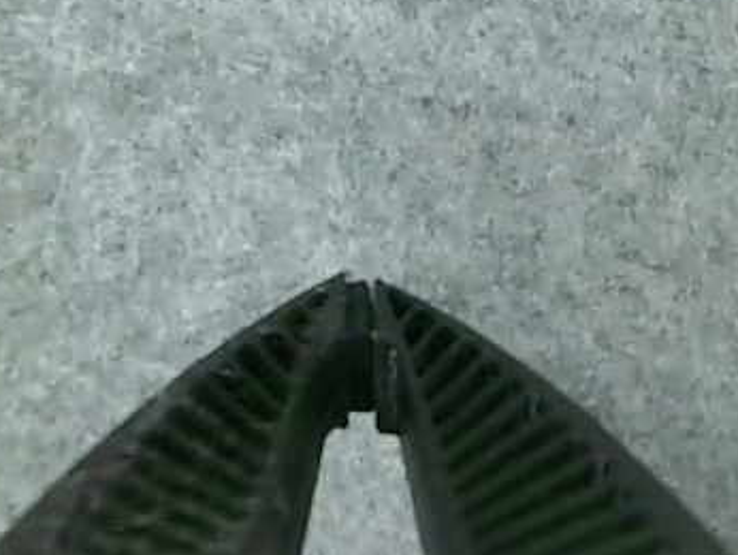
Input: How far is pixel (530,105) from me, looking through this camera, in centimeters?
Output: About 16.5 centimeters.
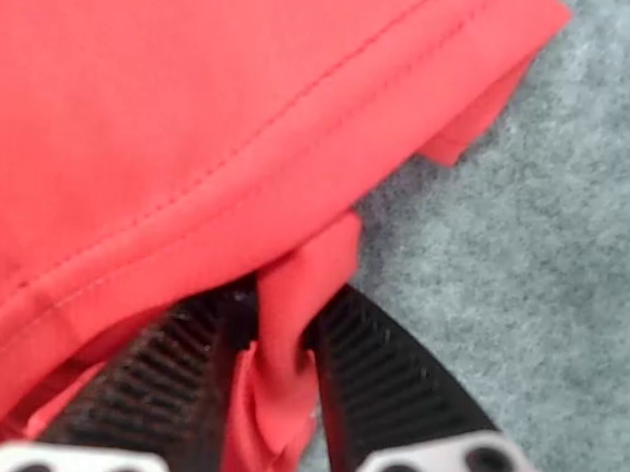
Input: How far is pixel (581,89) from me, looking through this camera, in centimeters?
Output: About 11.2 centimeters.
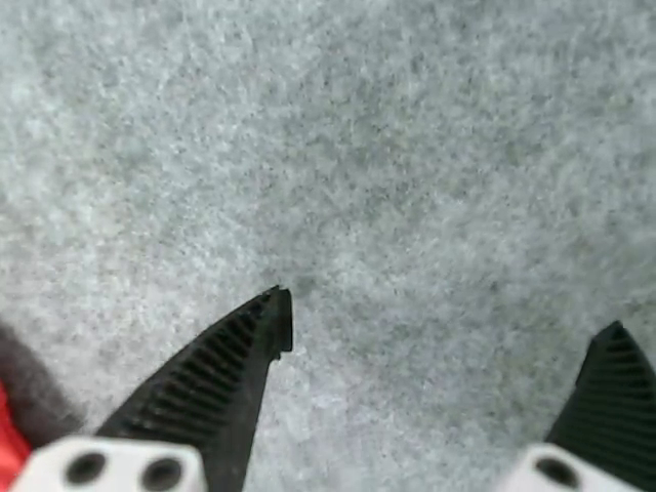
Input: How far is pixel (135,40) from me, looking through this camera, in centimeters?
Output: About 10.9 centimeters.
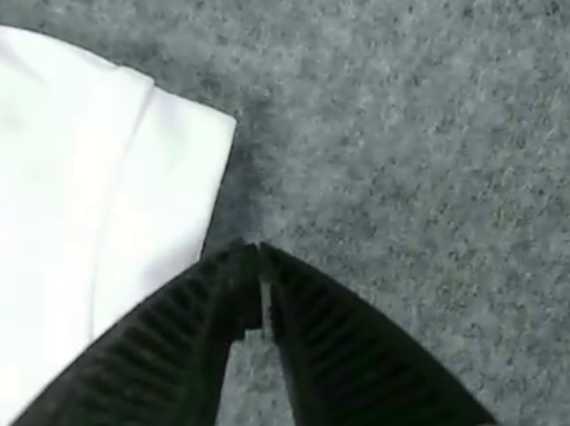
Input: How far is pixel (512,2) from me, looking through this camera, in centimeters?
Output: About 15.4 centimeters.
